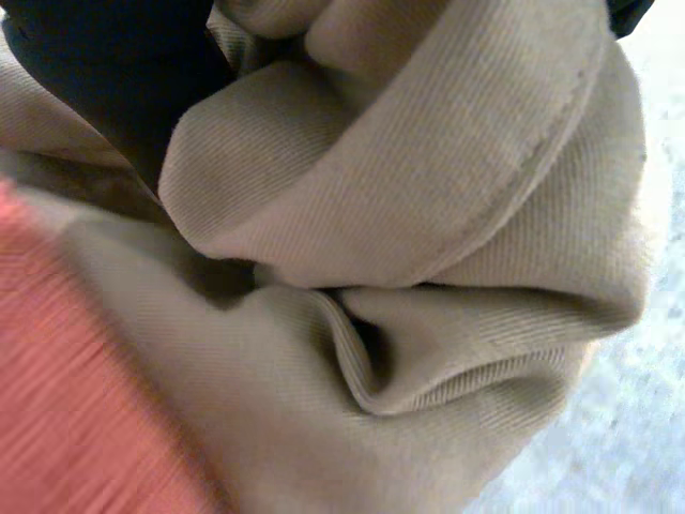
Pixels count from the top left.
Which of these is closer to the viewer: the spot at pixel 640,72 or the spot at pixel 534,496?
A. the spot at pixel 640,72
B. the spot at pixel 534,496
=> B
Give me the depth of the spot at pixel 604,377.
A. 26.0 centimeters
B. 41.8 centimeters
C. 16.1 centimeters
=> B
What's the depth to the spot at pixel 668,351?
A. 41.8 centimeters
B. 60.2 centimeters
=> A
From this vantage point, how far off is the spot at pixel 667,147?
A. 49.0 centimeters
B. 33.7 centimeters
=> A
Give me the depth of the spot at pixel 664,360.
A. 23.9 centimeters
B. 41.6 centimeters
=> B
So how far away from us is the spot at pixel 487,488 in this picture?
A. 75.3 centimeters
B. 141.7 centimeters
C. 40.0 centimeters
D. 266.7 centimeters
=> C
how far is it the spot at pixel 534,496 to the spot at pixel 487,488
A. 2.1 centimeters
B. 8.7 centimeters
C. 4.3 centimeters
D. 1.0 centimeters
=> C
